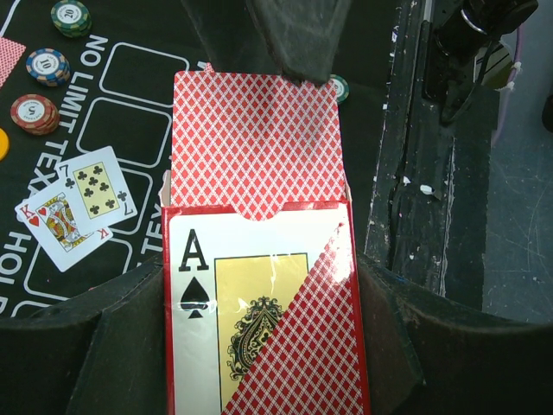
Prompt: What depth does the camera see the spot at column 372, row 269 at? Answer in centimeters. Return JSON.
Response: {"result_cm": 11.1}

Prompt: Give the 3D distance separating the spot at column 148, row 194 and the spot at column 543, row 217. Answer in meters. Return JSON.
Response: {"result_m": 0.508}

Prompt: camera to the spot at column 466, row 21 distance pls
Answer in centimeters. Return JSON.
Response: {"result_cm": 42.7}

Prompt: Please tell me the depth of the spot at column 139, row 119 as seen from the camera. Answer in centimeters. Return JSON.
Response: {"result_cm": 39.6}

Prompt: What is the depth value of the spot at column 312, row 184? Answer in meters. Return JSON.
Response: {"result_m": 0.121}

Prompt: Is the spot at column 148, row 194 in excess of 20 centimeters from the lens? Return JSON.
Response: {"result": true}

